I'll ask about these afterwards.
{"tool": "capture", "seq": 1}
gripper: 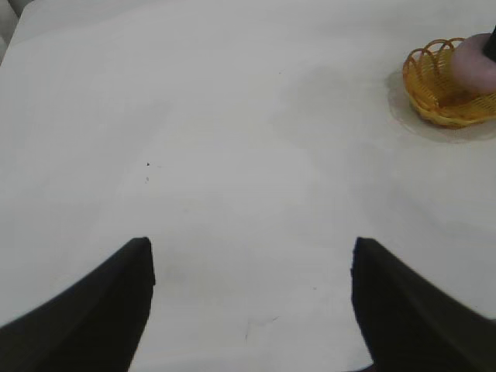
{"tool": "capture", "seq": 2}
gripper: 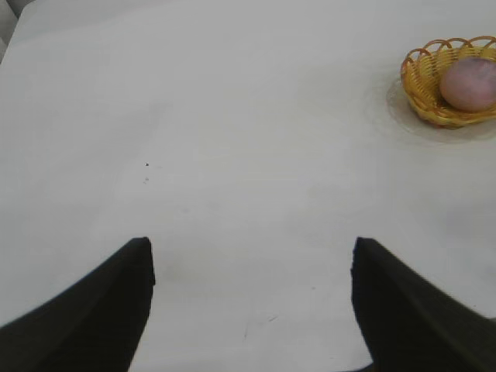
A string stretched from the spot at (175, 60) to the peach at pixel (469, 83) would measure 360 mm.
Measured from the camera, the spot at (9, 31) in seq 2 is 636 mm away.
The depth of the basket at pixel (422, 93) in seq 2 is 464 mm.
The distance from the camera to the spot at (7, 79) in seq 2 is 532 mm.
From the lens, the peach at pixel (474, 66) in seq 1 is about 431 mm away.
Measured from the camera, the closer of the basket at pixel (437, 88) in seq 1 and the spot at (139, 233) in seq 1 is the spot at (139, 233) in seq 1.
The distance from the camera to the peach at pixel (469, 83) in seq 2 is 429 mm.
